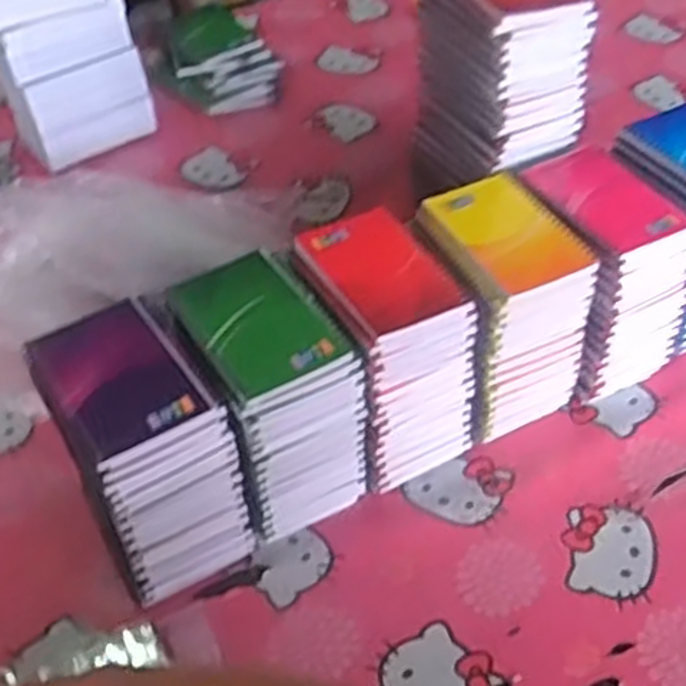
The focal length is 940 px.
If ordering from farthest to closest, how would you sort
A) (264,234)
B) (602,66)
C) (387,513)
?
1. (602,66)
2. (264,234)
3. (387,513)

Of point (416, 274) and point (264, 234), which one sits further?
point (264, 234)

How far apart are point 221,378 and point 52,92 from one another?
55.3 centimetres

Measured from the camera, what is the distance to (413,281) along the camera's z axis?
708mm

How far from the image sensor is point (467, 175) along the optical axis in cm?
85.8

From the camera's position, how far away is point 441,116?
854mm

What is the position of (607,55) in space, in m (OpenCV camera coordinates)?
(0.375, -0.407, 1.318)

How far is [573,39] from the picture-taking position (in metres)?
0.766

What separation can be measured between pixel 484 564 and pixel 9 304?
0.466 meters

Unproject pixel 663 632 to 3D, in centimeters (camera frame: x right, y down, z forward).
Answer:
(23.4, 21.1, 66.3)

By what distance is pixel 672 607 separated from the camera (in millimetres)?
677

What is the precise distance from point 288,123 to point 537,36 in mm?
473

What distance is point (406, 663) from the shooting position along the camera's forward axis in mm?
653

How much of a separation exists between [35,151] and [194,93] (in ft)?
0.658

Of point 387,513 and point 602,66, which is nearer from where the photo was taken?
point 387,513

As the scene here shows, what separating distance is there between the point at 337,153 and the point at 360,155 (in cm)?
2.9

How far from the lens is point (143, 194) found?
866mm

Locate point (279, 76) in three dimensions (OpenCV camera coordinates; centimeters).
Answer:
(-7.8, -33.5, 120.2)

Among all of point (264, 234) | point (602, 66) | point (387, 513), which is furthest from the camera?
point (602, 66)

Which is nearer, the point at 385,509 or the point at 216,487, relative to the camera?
the point at 216,487

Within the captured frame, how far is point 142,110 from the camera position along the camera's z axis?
1106mm

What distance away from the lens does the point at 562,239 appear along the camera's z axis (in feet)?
2.355

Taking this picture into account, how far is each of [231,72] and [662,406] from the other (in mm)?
672
